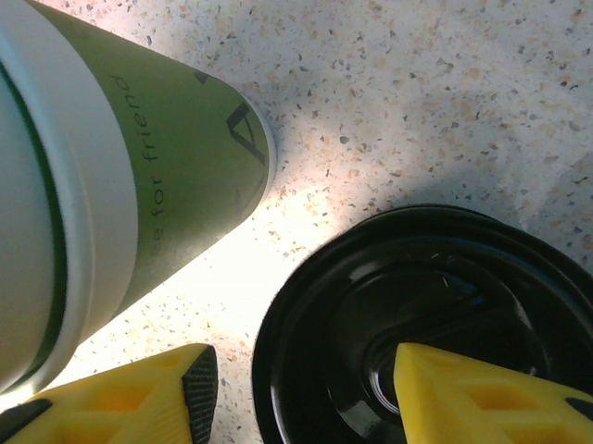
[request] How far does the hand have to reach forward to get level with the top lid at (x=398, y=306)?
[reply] 2.3 centimetres
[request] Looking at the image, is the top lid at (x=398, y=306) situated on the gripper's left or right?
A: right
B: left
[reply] A
